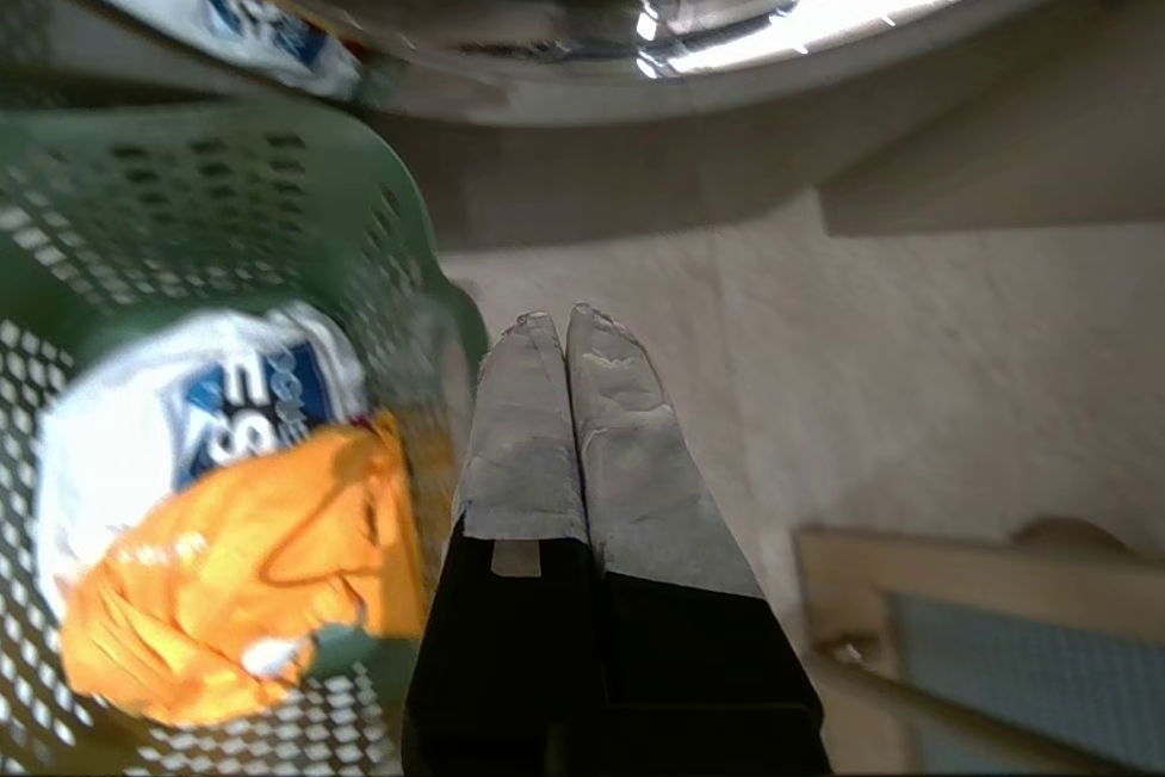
<question>Determine whether the orange garment at <271, 555> is wider than 7.7 in.</question>
<answer>yes</answer>
<question>Give the 3D distance separating the orange garment at <271, 555> and the laundry basket at <16, 239>. No need to be exact. Tell me briefly.</question>
<answer>roughly 10 in</answer>
